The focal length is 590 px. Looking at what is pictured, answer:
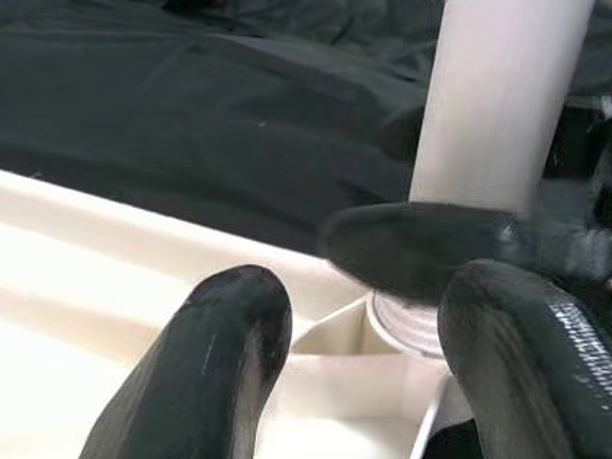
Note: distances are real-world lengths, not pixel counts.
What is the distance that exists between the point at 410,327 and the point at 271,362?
0.303ft

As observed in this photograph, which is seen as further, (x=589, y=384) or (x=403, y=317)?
(x=403, y=317)

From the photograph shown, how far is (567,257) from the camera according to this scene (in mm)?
141

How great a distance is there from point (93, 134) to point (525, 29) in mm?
265

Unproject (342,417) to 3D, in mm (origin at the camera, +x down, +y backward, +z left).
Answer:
(66, -205, -12)

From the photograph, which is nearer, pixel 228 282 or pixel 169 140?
pixel 228 282

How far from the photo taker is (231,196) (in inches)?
12.16

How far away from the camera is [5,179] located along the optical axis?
0.261m

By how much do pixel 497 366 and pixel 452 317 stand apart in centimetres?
2.2

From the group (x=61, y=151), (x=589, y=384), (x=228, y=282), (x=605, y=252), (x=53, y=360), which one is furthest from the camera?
(x=61, y=151)

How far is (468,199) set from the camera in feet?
0.558

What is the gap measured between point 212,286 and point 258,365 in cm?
1.5

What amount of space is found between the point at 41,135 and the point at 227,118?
10.8 centimetres

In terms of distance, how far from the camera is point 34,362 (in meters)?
0.217

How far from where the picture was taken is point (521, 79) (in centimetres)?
15.8

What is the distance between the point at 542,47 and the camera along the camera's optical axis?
156 millimetres

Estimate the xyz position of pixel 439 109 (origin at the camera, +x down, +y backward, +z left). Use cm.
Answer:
(-3.5, -17.3, -3.8)

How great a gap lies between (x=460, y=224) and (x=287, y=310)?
72 mm

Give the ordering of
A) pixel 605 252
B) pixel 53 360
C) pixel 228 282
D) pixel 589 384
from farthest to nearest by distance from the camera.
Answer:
pixel 53 360 → pixel 605 252 → pixel 228 282 → pixel 589 384

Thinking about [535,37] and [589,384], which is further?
[535,37]

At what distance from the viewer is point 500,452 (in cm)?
7.3

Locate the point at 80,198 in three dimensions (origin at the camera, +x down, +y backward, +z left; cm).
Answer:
(-1.3, -24.9, 9.5)

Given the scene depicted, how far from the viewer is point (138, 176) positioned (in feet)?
1.049
